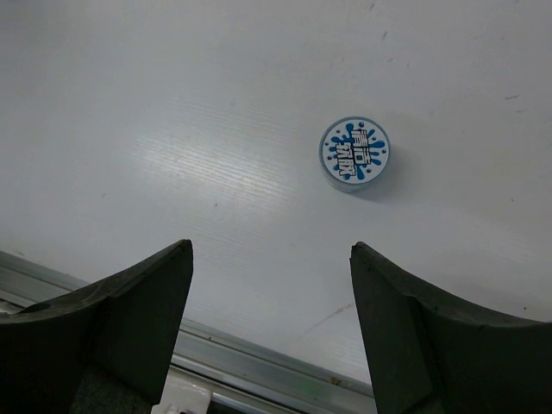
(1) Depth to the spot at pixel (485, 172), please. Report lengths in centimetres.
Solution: ~34.8 cm
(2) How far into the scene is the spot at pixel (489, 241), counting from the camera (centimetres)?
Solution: ~34.4 cm
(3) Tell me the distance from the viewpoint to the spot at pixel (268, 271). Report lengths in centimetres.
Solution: ~37.9 cm
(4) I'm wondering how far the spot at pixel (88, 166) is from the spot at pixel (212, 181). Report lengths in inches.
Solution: ~6.5 in
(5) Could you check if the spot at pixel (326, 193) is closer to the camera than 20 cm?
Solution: Nope
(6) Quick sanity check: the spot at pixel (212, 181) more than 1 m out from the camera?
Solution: Nope
